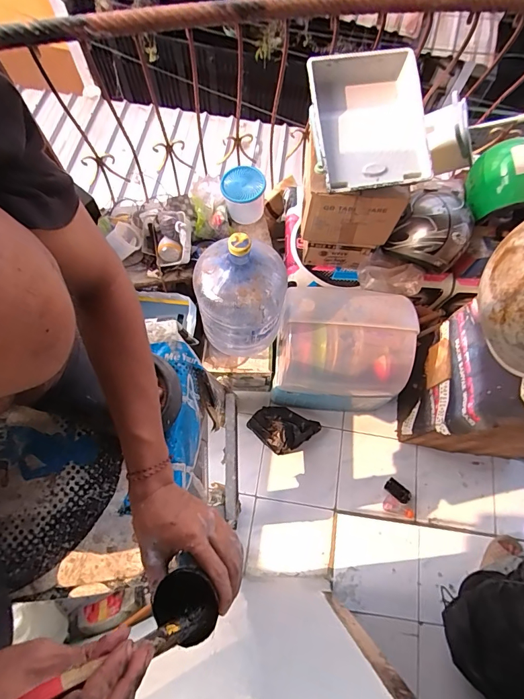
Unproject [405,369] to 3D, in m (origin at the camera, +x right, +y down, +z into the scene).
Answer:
(0.453, 0.065, 1.219)

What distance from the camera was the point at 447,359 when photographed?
119.0cm

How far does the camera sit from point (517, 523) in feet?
4.606

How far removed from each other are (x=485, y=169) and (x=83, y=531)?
1.372 meters

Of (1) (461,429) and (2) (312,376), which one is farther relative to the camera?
(2) (312,376)

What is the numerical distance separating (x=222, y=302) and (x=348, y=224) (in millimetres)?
470

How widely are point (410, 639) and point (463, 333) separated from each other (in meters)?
1.035

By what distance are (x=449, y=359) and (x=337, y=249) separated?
1.632 feet

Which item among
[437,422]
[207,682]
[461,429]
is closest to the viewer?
[207,682]

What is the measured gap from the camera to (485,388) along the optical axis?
3.158 ft

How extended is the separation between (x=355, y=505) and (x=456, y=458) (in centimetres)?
45.7

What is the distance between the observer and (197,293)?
3.442ft

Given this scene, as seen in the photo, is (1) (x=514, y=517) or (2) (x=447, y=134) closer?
(2) (x=447, y=134)

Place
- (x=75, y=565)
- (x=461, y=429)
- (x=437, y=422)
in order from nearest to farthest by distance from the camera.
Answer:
1. (x=75, y=565)
2. (x=461, y=429)
3. (x=437, y=422)

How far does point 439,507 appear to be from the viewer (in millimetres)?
1438

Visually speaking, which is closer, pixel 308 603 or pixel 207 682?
pixel 207 682

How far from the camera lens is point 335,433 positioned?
1.528 m

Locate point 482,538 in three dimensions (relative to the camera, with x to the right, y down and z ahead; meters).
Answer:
(0.792, 0.681, 1.391)

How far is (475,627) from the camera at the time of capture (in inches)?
43.44

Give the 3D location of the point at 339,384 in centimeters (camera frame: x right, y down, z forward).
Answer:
(26.1, 11.8, 129.7)

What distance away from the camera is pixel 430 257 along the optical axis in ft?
3.944

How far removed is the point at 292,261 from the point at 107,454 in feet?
3.365

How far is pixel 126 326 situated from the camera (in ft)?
1.251
